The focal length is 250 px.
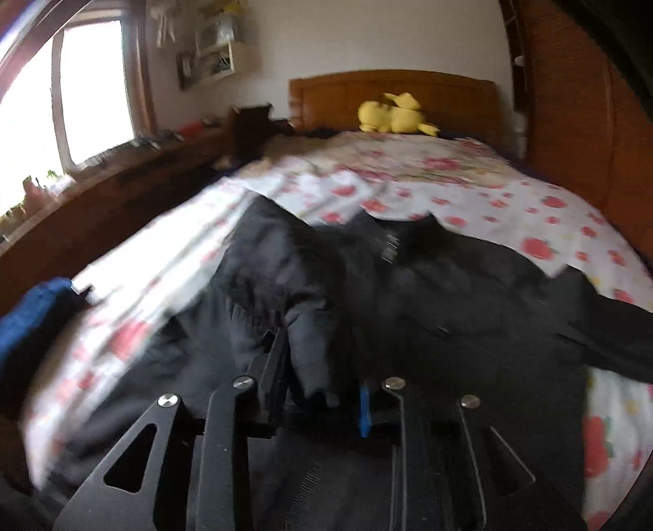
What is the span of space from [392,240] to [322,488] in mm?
341

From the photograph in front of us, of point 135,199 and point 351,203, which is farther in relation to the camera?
point 135,199

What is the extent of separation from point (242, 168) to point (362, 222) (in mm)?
873

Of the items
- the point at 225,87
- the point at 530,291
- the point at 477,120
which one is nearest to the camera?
the point at 530,291

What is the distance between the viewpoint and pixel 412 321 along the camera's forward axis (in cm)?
26.4

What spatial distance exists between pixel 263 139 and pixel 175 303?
1241 millimetres

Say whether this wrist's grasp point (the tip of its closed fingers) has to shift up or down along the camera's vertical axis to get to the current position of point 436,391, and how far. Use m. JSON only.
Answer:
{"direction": "down", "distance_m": 0.070}

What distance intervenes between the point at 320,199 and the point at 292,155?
70.1 cm

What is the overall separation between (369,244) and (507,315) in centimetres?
23.5

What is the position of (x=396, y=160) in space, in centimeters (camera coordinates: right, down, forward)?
(31.6, -48.0, 96.4)

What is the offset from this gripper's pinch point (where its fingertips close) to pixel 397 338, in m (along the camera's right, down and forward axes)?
(0.078, 0.032, 0.122)

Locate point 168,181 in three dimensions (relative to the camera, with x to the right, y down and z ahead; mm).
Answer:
(-842, -500, 1126)

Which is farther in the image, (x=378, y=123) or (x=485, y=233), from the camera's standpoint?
(x=378, y=123)

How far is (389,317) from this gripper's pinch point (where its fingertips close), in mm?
165

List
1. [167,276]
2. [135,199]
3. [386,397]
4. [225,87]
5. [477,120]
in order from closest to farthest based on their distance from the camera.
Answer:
1. [386,397]
2. [167,276]
3. [135,199]
4. [477,120]
5. [225,87]

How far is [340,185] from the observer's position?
0.69 metres

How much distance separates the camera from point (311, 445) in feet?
0.53

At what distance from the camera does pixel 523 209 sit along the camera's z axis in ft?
1.51

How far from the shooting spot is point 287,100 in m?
1.56

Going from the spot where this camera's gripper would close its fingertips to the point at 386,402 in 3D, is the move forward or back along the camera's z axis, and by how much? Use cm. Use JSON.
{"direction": "back", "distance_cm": 5.8}

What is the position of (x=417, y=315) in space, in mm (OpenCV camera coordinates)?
(109, 48, 271)

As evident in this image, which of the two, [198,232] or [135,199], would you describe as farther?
[135,199]

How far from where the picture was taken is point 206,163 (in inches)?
53.48

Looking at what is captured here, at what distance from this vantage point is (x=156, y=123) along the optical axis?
1.25 m

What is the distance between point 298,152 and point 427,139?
27.61 inches

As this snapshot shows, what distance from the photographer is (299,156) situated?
1109 mm

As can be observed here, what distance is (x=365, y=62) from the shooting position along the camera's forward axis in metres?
1.28
